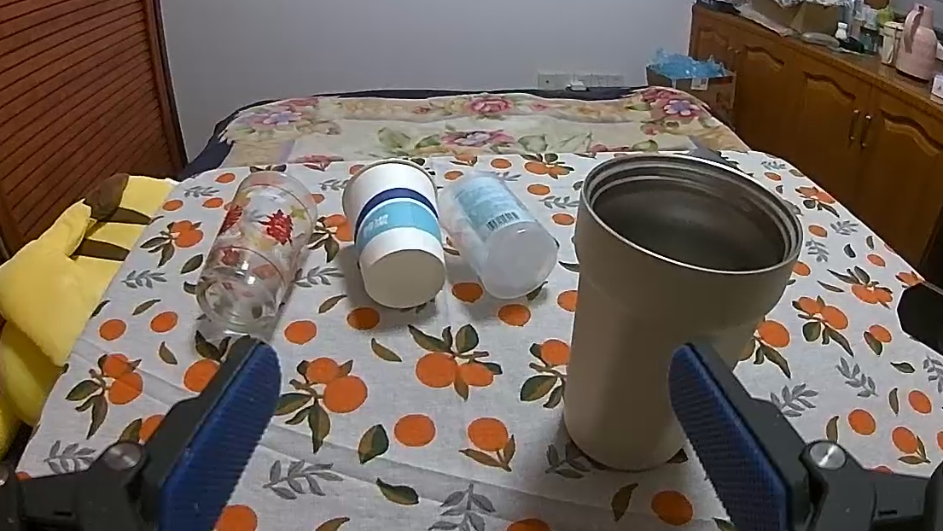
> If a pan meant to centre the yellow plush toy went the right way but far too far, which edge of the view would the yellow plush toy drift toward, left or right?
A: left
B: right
B
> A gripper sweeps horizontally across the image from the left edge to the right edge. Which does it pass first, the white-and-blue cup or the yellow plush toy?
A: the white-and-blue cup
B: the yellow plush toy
B
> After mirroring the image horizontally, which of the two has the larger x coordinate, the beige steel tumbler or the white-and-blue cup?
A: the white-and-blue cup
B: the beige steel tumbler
A
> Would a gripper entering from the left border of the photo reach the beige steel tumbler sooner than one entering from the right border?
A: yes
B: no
B
